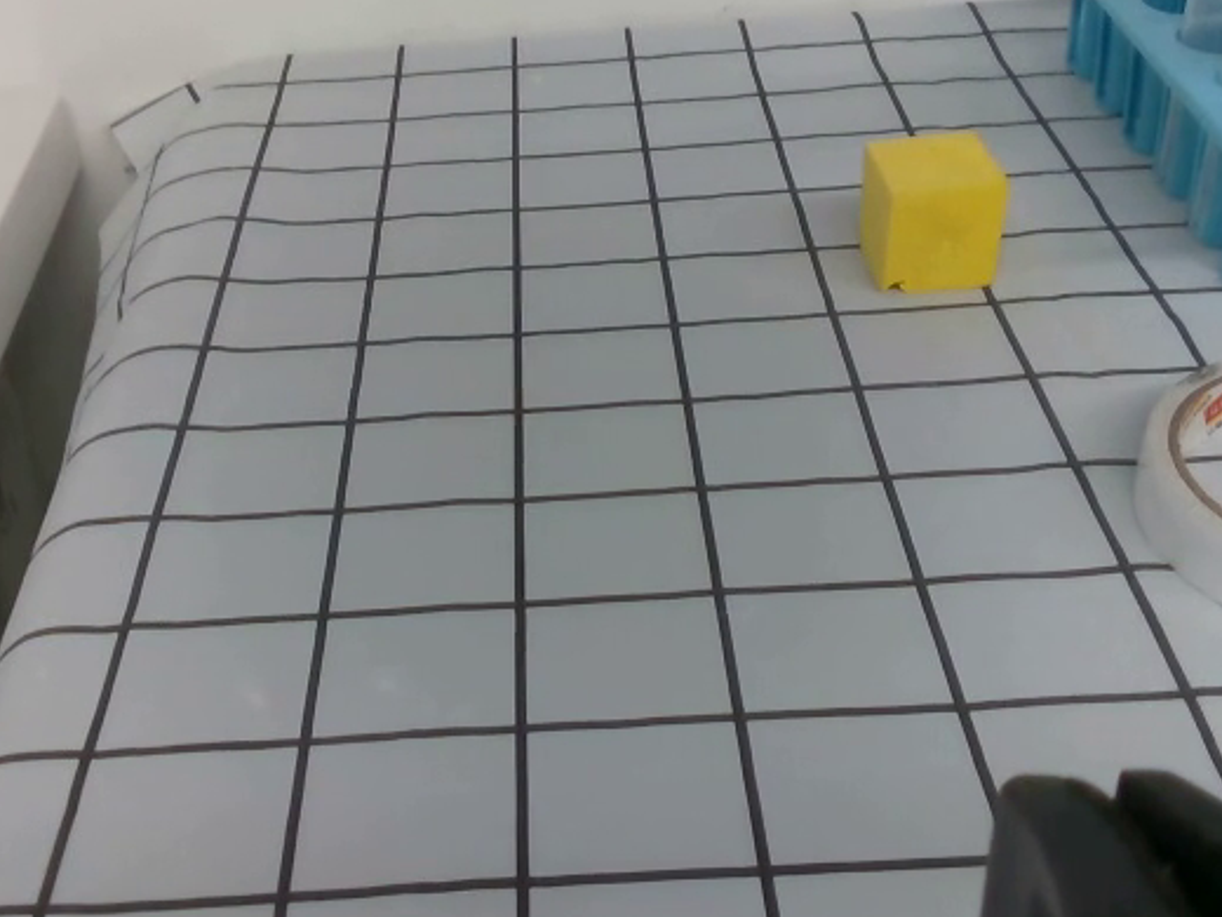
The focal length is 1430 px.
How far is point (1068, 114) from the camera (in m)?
0.565
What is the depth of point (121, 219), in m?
0.587
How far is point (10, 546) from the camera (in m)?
0.692
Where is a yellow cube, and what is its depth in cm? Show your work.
Position in the image: (934, 189)
Endpoints: (935, 135), (935, 290)
Size in the image = 290 - 135 = 155 px
Real size ~ 5.0 cm
Depth = focal length * real size / size in the image = 1430 * 5.0 / 155 = 46.1 cm
